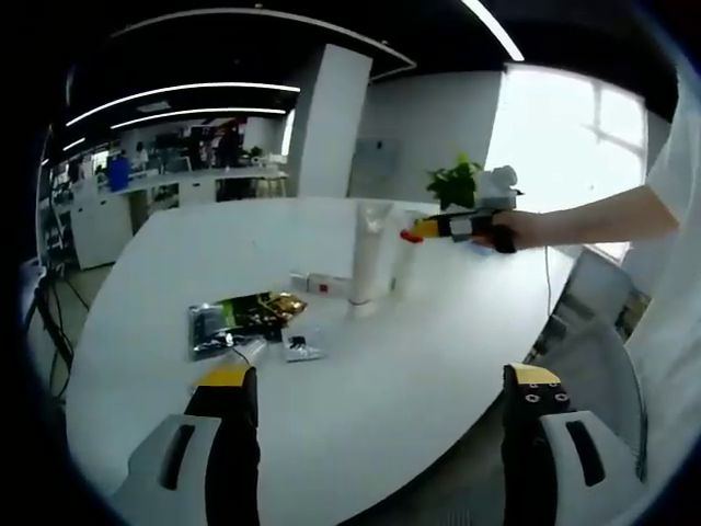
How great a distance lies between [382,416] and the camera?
0.717 feet

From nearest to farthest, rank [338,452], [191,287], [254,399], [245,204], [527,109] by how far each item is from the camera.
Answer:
[254,399], [338,452], [191,287], [245,204], [527,109]

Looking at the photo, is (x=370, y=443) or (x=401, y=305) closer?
(x=370, y=443)

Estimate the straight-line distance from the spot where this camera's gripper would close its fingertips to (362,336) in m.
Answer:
0.215

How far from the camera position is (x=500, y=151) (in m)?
1.936

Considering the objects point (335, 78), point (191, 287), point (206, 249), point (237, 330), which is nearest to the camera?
point (237, 330)

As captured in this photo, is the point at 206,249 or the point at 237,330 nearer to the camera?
the point at 237,330

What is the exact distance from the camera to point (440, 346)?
0.338 metres

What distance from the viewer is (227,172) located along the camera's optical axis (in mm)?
2088

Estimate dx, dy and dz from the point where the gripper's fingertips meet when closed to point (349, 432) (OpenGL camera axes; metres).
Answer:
(-0.022, -0.116, -0.071)

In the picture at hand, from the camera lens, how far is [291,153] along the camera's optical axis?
8.545 ft

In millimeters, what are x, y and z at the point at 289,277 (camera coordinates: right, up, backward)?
(-166, -15, -438)

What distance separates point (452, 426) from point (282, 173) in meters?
2.838

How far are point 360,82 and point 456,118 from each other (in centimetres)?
127.6

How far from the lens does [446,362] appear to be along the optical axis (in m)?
0.309

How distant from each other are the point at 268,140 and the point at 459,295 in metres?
5.739

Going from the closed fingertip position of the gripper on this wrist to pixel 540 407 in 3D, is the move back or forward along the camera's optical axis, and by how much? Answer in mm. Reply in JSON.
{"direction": "back", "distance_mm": 65}

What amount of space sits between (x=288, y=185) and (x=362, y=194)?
1.194 m

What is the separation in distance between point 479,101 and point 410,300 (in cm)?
268.0

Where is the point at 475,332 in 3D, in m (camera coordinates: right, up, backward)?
(0.186, -0.114, -0.383)

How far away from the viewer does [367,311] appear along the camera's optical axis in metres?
0.379

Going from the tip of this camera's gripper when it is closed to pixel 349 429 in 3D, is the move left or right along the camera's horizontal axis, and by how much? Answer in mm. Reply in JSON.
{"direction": "left", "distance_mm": 22}

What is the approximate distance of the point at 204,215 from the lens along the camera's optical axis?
0.698 metres

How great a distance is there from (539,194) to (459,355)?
7.235 feet

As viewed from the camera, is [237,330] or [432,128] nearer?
[237,330]

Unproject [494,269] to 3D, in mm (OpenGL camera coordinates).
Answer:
(405, 4, -704)

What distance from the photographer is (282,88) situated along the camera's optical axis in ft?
10.952
